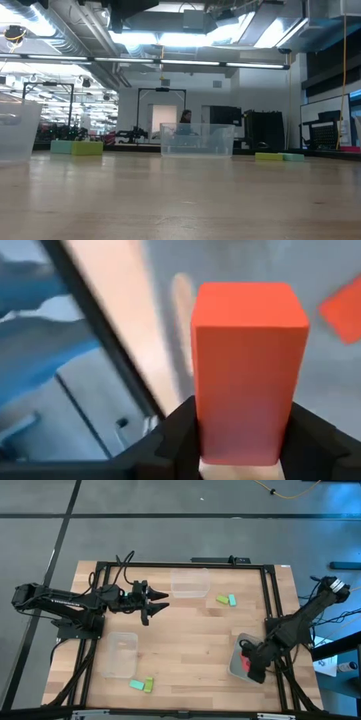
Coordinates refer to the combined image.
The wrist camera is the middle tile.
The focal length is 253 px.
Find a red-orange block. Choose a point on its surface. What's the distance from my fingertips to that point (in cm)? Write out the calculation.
Where the fingertips would meet: at (239, 404), depth ≈ 10.9 cm
Red-orange block: at (248, 355), depth ≈ 6.9 cm
Ahead = object depth - fingertip depth = 6.9 - 10.9 = -4.0 cm
Right of the fingertips ≈ -0.1 cm
Down from the fingertips ≈ -2.0 cm
Distance = sqrt(ahead^2 + right^2 + down^2) = sqrt((-4.0)^2 + (-0.1)^2 + (-2.0)^2) = 4.5 cm
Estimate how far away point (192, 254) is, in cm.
18.6
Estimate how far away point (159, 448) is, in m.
0.061
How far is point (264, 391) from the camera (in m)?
0.075
